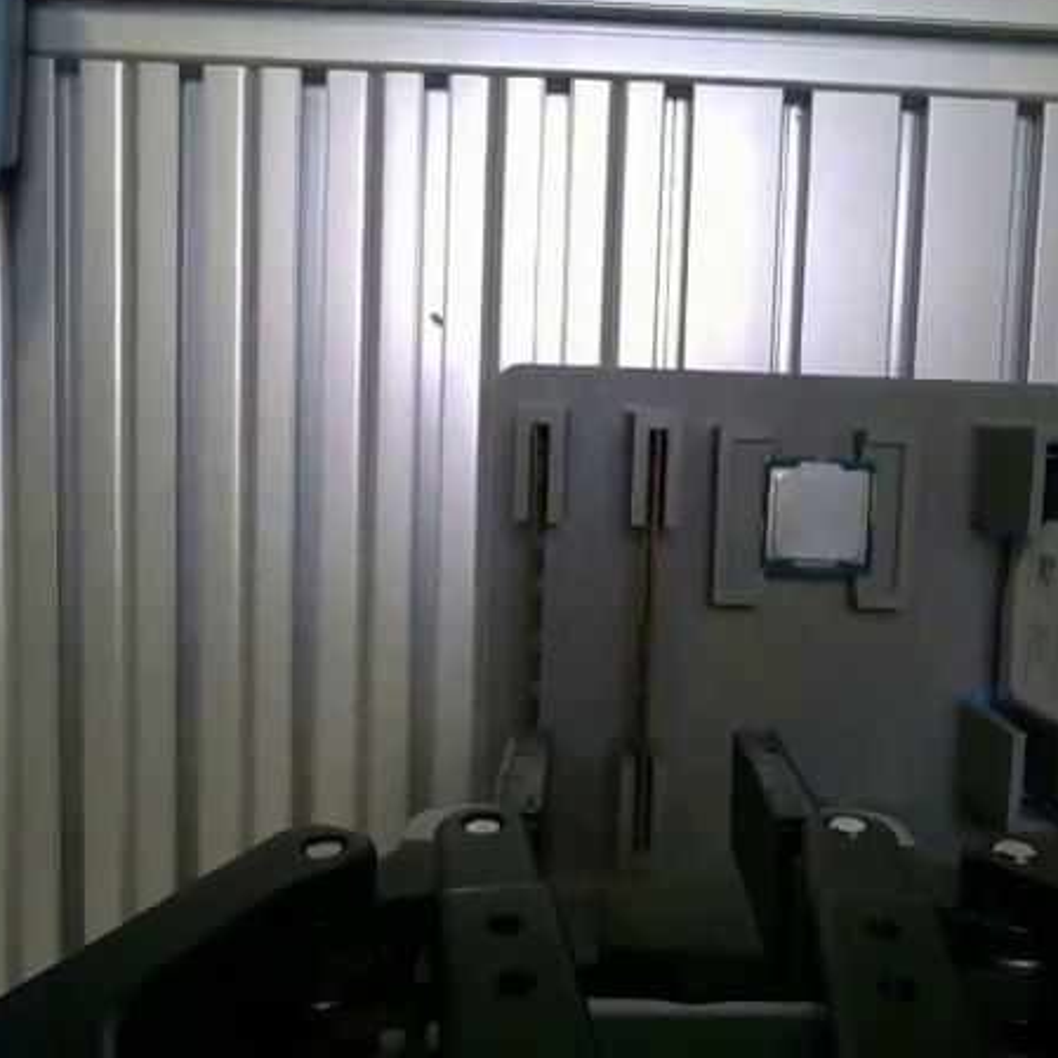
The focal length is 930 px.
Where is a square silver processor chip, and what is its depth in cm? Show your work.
Position in the image: (818, 517)
Edge pixels: (816, 572), (820, 459)
Size in the image = sqrt((820 - 816)^2 + (572 - 459)^2) = 113 px
Real size ≈ 3.6 cm
Depth = focal length * real size / size in the image = 930 * 3.6 / 113 = 29.6 cm
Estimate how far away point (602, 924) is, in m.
0.315
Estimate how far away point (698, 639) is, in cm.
31.0
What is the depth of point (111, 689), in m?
0.313
